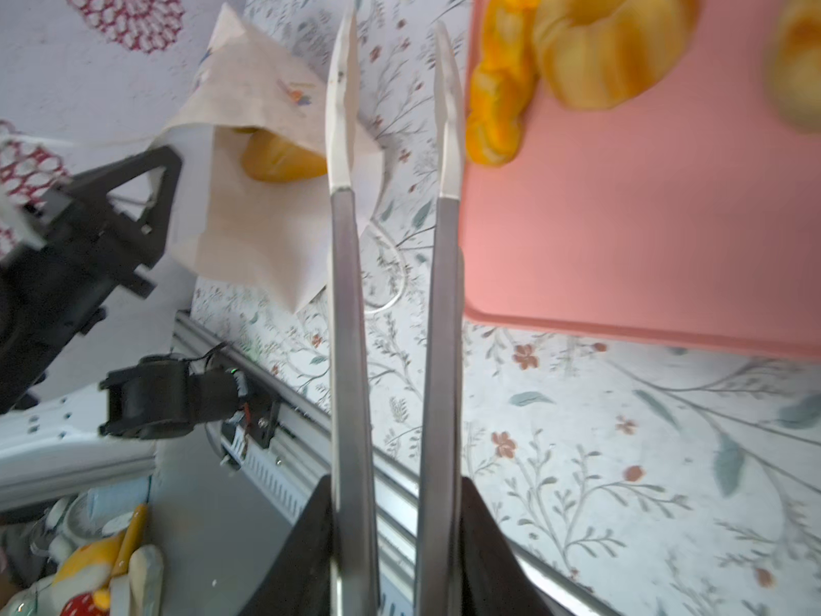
**From the camera's point of view, which way should the gripper move to get away from the ribbed golden pastry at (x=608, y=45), left or right?
[A] left
[B] right**
A

**If you counted objects on each side of the photo's vertical midline, which side's count, right or left, would include the ribbed golden pastry?
[A] right
[B] left**
A

